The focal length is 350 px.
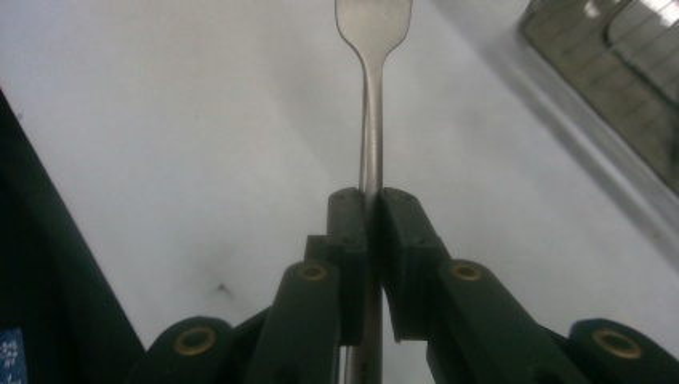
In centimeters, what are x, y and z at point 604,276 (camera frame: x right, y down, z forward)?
(11.9, 3.8, 15.5)

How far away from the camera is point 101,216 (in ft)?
0.580

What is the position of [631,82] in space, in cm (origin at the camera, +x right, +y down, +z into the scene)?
(12.1, -4.5, 14.2)

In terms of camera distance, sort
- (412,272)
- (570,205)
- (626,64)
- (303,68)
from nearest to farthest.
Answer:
1. (412,272)
2. (626,64)
3. (570,205)
4. (303,68)

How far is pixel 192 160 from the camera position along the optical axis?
0.179 m

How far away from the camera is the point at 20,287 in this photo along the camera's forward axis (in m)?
0.170

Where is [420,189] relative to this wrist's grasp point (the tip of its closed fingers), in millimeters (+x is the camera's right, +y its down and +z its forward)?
(30, -8, 56)

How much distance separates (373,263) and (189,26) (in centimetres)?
18.1

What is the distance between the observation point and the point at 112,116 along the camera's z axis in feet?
0.614

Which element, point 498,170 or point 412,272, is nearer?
point 412,272

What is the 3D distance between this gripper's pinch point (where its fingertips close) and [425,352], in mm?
82

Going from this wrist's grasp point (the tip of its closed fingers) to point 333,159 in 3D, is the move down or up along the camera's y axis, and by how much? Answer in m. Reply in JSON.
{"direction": "up", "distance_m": 0.023}

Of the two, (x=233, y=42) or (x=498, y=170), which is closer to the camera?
(x=498, y=170)

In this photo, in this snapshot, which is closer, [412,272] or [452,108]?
[412,272]

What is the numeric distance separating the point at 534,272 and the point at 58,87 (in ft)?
0.871

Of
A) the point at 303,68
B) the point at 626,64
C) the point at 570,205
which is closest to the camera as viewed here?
the point at 626,64

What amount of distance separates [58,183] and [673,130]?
0.942 ft

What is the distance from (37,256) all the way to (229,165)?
107mm

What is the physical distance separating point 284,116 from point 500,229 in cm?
12.0

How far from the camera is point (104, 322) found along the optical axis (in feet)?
0.546

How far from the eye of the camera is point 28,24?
0.202 metres

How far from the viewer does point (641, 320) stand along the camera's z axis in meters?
0.150

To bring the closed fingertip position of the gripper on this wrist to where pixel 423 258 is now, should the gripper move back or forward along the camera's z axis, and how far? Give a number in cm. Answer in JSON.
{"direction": "back", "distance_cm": 4.5}

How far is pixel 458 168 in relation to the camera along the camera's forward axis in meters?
0.169

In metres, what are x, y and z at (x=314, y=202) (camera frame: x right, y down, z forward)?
(-0.012, 0.005, 0.170)

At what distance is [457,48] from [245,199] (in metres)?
0.134

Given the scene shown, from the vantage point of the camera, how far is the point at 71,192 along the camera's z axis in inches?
7.10
